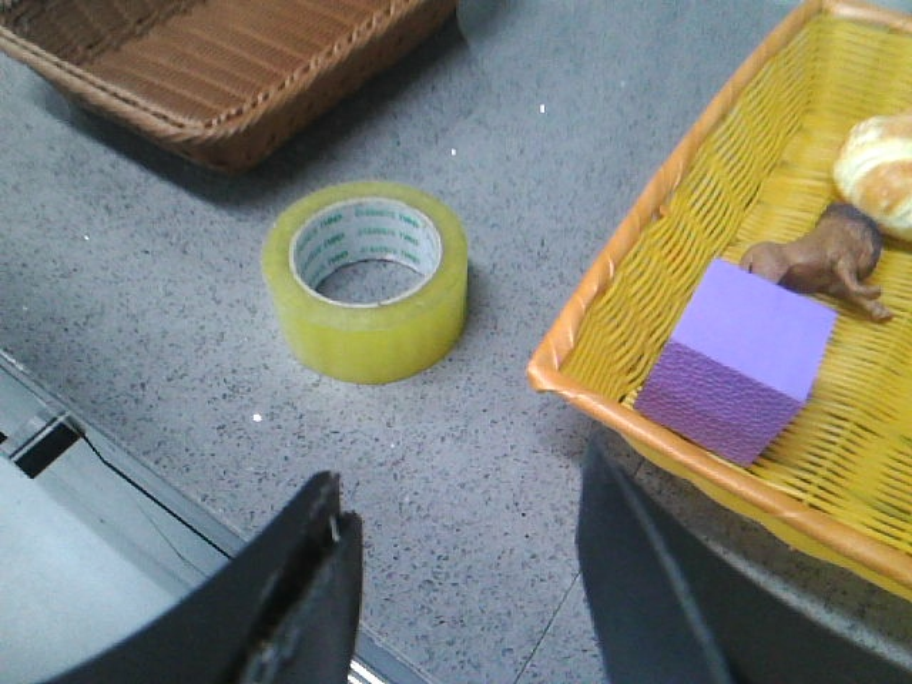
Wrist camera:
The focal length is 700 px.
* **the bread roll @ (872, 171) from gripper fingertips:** 40.7 centimeters
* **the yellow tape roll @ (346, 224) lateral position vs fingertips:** 6.6 centimeters left
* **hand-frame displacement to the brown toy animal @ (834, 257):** 20.5 centimeters right; 3.0 centimeters down; 28.1 centimeters forward
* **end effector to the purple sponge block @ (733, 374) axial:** 17.6 centimeters
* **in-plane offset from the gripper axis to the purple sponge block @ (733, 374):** 11.5 centimeters right; 5.3 centimeters down
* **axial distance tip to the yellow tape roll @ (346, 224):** 30.5 centimeters
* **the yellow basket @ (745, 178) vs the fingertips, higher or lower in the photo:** higher
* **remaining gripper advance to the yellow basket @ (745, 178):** 35.3 centimeters
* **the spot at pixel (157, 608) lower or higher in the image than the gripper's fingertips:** lower
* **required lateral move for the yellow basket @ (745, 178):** right
